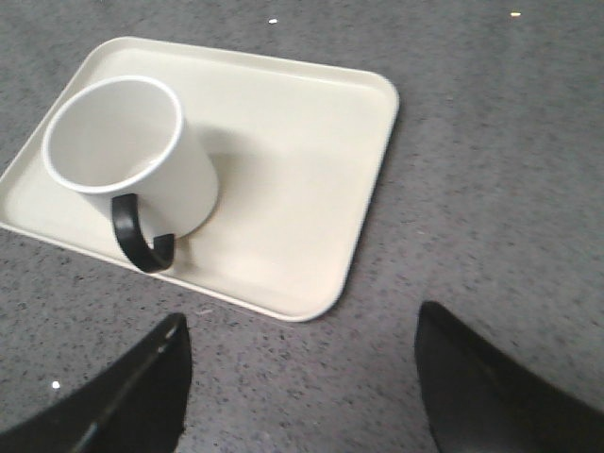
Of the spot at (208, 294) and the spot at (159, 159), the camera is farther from the spot at (208, 294).
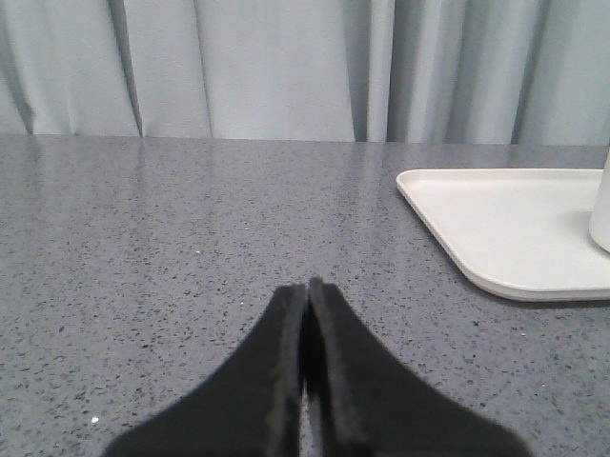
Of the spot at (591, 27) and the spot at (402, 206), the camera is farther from the spot at (591, 27).
